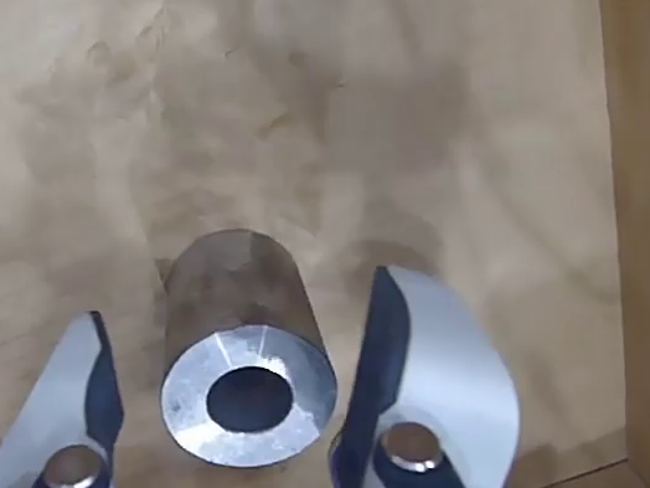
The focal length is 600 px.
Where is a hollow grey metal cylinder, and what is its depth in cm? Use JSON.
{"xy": [252, 383], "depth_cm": 13.2}
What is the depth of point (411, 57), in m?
0.15
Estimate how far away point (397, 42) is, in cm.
14.4
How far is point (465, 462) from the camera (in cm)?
8.8
